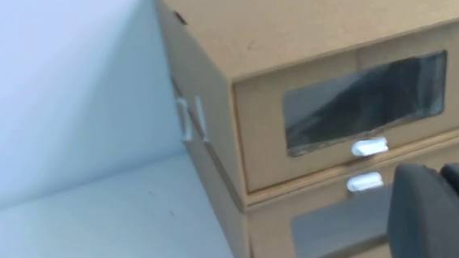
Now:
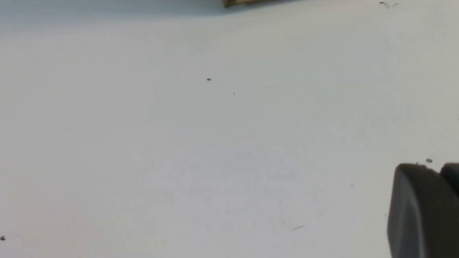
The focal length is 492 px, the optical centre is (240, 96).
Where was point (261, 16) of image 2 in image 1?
out of view
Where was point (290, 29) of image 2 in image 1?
out of view
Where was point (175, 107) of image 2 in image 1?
out of view
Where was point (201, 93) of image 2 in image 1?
out of view
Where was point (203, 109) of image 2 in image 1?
out of view
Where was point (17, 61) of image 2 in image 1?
out of view
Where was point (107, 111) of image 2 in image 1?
out of view
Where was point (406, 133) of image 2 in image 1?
out of view
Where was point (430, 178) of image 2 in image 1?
on the gripper
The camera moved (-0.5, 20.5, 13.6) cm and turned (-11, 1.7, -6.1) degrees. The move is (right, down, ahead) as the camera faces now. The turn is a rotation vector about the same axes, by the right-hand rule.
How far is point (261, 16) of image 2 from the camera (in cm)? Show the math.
In image 1: out of view, so can't triangulate
Estimated depth ≈ 42.1 cm
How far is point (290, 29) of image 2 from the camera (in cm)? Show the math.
In image 1: out of view, so can't triangulate
Estimated depth ≈ 40.3 cm
